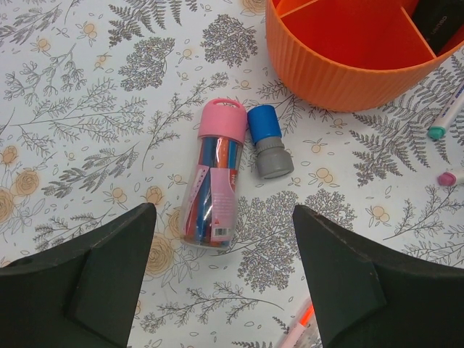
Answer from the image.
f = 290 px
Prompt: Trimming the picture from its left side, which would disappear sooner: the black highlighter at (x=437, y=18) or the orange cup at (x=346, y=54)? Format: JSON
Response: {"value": "the orange cup"}

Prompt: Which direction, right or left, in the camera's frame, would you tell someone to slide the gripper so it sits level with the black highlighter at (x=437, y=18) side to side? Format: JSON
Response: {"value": "right"}

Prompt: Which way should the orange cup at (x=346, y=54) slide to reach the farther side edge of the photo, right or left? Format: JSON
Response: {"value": "left"}

